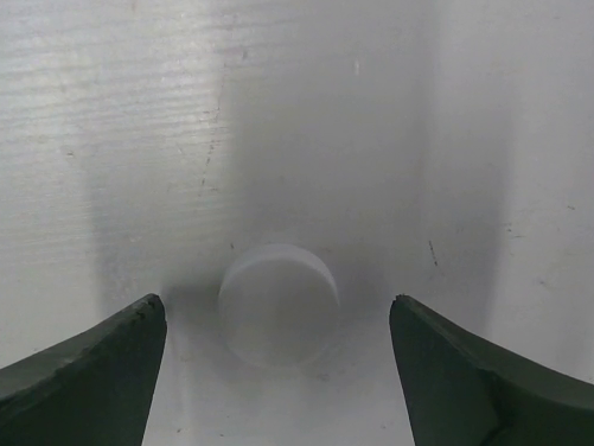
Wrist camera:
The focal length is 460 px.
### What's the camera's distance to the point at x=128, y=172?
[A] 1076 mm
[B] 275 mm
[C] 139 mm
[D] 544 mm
C

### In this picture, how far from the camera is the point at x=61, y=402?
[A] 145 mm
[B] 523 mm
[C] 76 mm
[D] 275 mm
C

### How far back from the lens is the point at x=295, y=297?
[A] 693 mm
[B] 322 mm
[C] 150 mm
C

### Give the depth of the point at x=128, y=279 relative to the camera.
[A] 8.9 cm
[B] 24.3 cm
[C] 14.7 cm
C

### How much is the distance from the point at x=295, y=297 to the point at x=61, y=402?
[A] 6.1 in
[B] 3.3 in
B

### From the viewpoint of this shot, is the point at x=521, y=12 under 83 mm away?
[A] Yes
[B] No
B

